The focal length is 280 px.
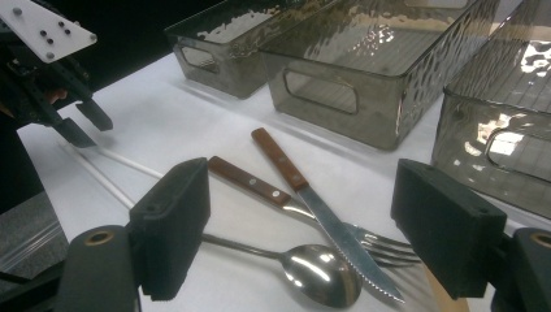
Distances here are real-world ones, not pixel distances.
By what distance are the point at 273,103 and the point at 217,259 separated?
0.188 metres

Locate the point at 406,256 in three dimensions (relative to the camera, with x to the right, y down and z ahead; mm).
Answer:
(86, 66, 184)

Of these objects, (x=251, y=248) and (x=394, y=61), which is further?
(x=394, y=61)

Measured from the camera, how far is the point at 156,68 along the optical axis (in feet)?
1.678

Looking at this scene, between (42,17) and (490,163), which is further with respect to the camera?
(42,17)

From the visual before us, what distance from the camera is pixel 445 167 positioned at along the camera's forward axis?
0.702 feet

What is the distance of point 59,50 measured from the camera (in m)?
0.260

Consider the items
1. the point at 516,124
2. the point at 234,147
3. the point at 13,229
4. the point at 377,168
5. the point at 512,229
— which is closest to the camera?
the point at 516,124

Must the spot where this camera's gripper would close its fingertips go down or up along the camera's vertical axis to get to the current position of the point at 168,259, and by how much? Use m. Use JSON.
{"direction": "down", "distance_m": 0.018}

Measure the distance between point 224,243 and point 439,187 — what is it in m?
0.176

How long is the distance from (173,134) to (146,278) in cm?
29.8

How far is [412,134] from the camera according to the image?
26.5cm

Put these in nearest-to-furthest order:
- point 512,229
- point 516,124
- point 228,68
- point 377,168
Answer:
point 516,124
point 512,229
point 377,168
point 228,68

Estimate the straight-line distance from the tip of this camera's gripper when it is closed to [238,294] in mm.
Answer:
121

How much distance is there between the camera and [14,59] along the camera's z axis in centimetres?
26.1

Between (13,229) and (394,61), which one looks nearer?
(394,61)

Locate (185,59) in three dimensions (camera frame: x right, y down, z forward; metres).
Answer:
(-0.132, -0.143, 0.415)

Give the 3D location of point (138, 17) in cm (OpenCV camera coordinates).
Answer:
(-47.9, -48.6, 98.2)

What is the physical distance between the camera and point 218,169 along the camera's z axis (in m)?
0.271

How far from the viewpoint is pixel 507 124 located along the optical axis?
0.164 metres

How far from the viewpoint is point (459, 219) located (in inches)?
2.70

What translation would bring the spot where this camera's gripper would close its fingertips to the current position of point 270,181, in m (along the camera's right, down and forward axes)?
(-0.013, 0.016, 0.146)

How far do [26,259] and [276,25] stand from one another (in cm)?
141.8

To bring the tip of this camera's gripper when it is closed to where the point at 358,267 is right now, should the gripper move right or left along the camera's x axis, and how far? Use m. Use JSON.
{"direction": "right", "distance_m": 0.044}

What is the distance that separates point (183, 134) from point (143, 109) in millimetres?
113

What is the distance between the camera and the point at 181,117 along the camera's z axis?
1.222ft
